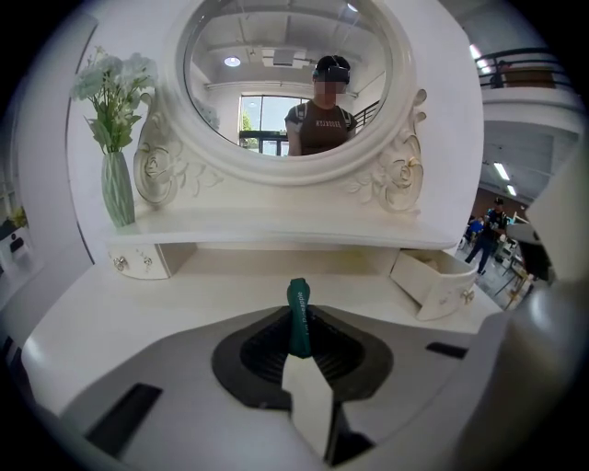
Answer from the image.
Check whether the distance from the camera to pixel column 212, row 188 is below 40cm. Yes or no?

yes

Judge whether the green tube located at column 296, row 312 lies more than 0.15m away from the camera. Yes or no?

no

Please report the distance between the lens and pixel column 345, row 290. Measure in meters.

Around 0.204m.

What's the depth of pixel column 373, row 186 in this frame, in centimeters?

Depth: 26.0cm.

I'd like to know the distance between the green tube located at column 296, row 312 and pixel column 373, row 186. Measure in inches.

Looks like 11.0in.

